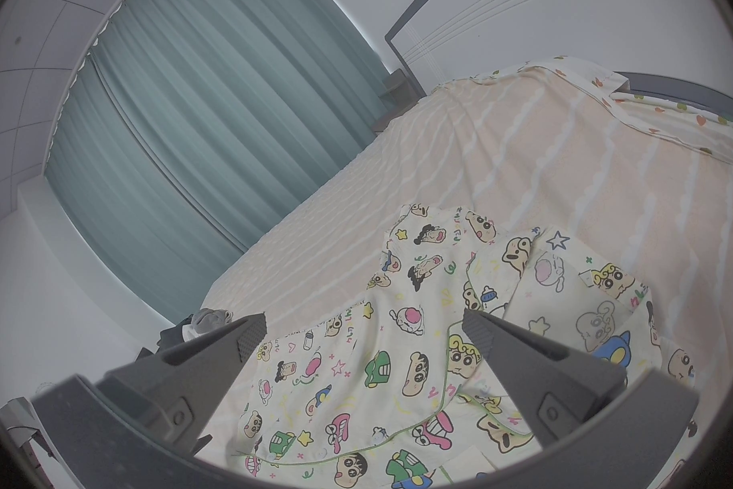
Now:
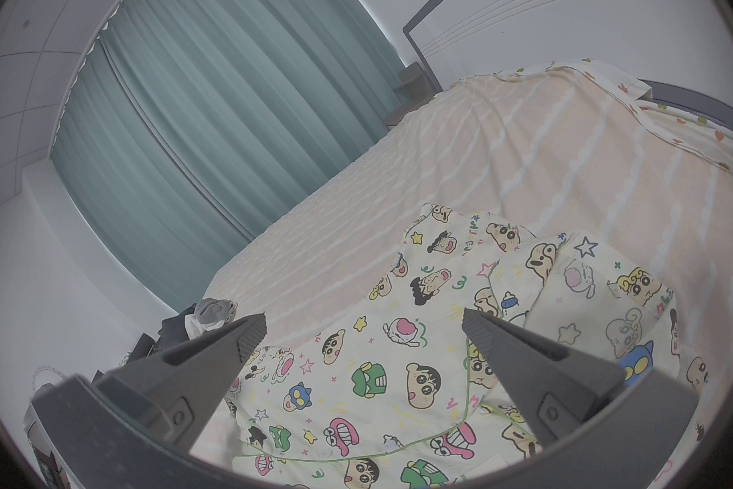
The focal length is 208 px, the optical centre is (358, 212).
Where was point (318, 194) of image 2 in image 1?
[309, 203]
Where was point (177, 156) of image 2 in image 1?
[170, 170]
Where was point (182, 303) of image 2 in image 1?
[179, 315]
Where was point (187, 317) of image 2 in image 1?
[185, 327]
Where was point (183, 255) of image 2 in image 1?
[179, 267]
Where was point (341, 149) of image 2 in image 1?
[330, 157]
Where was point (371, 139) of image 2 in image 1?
[359, 146]
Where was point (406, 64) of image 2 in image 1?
[390, 71]
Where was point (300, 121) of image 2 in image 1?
[288, 131]
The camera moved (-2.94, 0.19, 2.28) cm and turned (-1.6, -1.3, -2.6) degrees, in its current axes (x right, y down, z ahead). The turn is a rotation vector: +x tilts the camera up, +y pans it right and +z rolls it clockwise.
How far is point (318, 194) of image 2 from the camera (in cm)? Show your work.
In image 1: (309, 203)
Lens distortion: small
Corrected for the turn = (309, 203) rotated by (1.6, 1.3, 2.6) degrees = (314, 195)
Shift in x = 314 − 318 = -4 px, too small to triangulate
Depth by eye ≈ 109.4 cm
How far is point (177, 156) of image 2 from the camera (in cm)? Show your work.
In image 1: (170, 170)
Lens distortion: too large to triangulate
Depth by eye ≈ 125.1 cm
